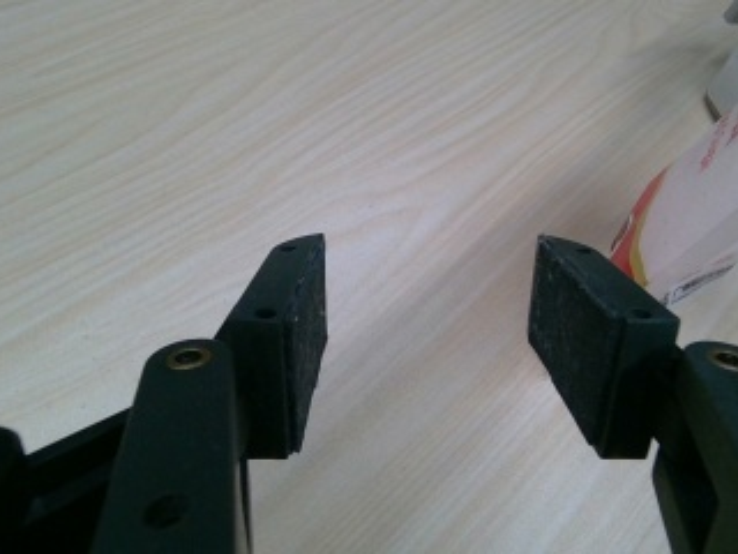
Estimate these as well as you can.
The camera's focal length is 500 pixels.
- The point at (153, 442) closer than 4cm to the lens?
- No
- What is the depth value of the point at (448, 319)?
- Approx. 20.6cm
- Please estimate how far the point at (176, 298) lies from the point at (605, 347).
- Approx. 16.8cm
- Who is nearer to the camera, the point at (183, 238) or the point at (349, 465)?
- The point at (349, 465)
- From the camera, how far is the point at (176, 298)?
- Approx. 20.1cm
